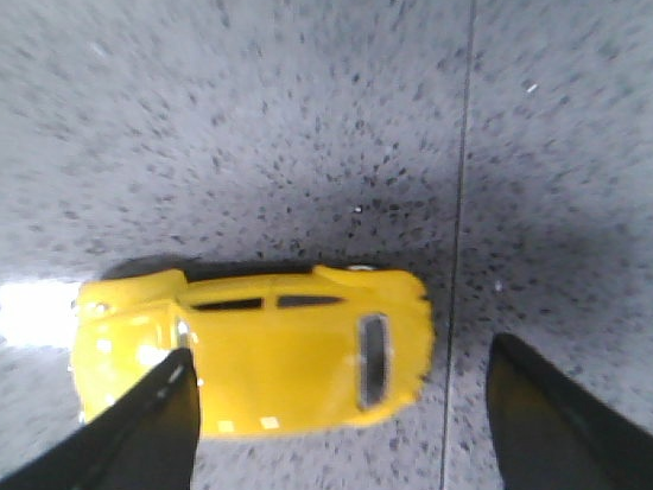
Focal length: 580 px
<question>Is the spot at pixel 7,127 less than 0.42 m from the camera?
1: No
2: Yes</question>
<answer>2: Yes</answer>
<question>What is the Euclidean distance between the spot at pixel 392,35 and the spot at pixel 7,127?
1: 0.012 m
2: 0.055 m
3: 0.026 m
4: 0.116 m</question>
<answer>4: 0.116 m</answer>
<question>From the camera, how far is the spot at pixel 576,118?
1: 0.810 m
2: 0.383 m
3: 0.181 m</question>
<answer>3: 0.181 m</answer>
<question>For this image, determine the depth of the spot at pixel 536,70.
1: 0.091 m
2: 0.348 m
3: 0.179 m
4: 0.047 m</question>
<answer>3: 0.179 m</answer>
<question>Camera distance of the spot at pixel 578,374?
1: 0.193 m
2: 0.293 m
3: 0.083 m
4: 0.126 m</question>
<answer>1: 0.193 m</answer>
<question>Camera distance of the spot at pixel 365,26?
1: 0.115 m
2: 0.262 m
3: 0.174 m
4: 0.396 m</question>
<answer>3: 0.174 m</answer>
